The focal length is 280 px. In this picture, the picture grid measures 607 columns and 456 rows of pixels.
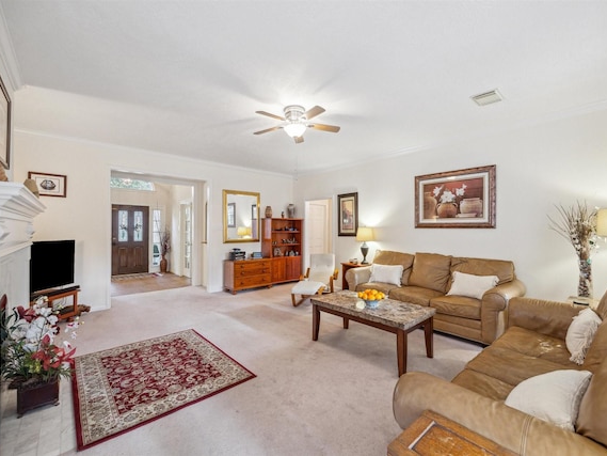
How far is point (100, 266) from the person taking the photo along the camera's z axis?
14.9 ft

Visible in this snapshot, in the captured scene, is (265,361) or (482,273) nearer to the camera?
(265,361)

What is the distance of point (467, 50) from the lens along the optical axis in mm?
2000

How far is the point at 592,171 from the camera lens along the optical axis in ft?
9.44

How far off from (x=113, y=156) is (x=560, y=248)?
6.36m

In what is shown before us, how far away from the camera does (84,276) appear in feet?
14.5

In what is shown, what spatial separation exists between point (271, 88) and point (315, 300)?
2245 millimetres

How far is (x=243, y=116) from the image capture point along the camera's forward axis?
330 cm

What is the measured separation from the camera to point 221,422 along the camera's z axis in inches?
75.5

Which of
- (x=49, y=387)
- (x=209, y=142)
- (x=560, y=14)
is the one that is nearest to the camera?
(x=560, y=14)

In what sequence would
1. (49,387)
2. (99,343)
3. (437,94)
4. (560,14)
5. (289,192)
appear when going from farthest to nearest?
(289,192) → (99,343) → (437,94) → (49,387) → (560,14)

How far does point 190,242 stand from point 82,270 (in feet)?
9.20

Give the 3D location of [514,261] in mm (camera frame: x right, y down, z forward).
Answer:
(2709, 422, 3444)

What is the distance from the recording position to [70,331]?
11.8 ft

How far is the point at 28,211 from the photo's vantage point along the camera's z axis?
79.1 inches

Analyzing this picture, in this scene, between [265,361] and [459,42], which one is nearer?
[459,42]

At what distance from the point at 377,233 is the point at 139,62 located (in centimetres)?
409

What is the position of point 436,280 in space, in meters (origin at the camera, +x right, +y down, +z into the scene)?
(1.90, 0.74, 3.86)

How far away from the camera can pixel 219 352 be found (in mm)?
2931

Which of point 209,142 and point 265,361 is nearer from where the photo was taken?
point 265,361

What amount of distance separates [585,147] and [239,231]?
18.5 ft

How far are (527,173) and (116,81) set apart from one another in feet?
15.0

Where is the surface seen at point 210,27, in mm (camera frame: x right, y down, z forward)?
(-604, -1318, 1853)
